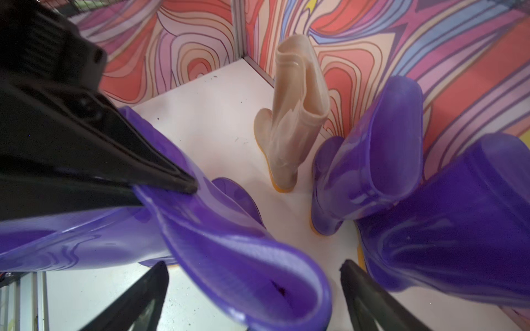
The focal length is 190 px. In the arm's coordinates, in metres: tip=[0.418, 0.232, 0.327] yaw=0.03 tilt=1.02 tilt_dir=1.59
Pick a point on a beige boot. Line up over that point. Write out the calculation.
Beige boot: at (297, 112)
Where the gripper would land: (252, 285)
Gap right in the image ≈ 0.053 m
Gap up in the image ≈ 0.178 m
Image right, in the arm's axes = (cos(yaw), sin(yaw)) = (cos(0.03), sin(0.03)) = (1.000, 0.030)
Image up, in the arm's axes = (-sin(yaw), cos(yaw)) = (-0.030, 1.000)
Move = gap right × image right + gap up × image up = 0.053 × (1.000, 0.030) + 0.178 × (-0.030, 1.000) = (0.048, 0.180) m
New position = tip + move = (0.418, 0.232) + (0.048, 0.180) = (0.466, 0.412) m
Length of the move = √(0.048² + 0.180²) = 0.186 m
Already lined up (within 0.02 m)? 0.186 ≥ 0.02, so no
